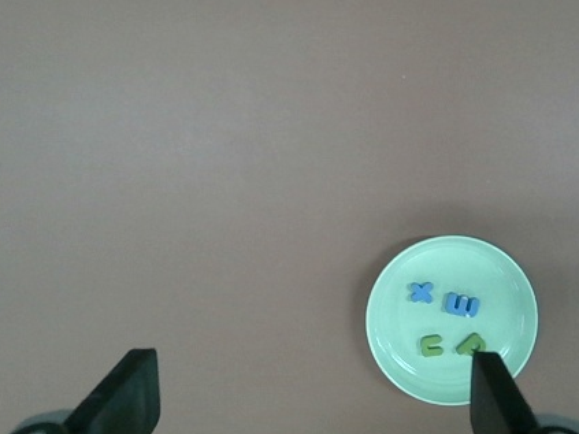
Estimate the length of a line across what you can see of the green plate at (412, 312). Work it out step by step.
Actual size: about 19.8 cm
Edges: (377, 360), (524, 276)
Size in pixels = sqrt((524 - 377)^2 + (360 - 276)^2) = 169 px
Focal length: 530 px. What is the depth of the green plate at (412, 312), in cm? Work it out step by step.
Depth = focal length * actual size / size in pixels = 530 * 19.8 / 169 = 62.1 cm
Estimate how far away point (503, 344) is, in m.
0.636
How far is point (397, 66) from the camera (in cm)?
63.3
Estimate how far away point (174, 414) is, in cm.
63.8
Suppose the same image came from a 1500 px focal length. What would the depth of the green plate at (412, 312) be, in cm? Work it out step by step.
Depth = focal length * actual size / size in pixels = 1500 * 19.8 / 169 = 175.7 cm
